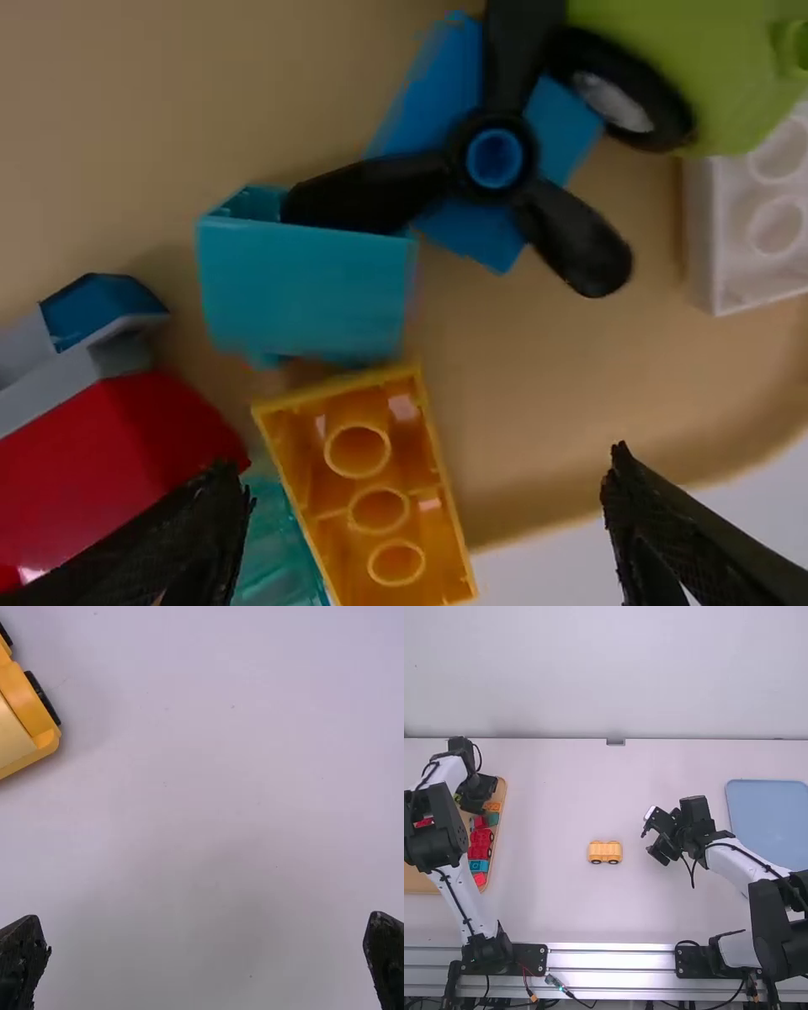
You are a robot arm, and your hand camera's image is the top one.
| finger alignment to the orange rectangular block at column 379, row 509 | Left: 8 mm, down: 14 mm. |
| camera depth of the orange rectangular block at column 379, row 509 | 107 mm. |
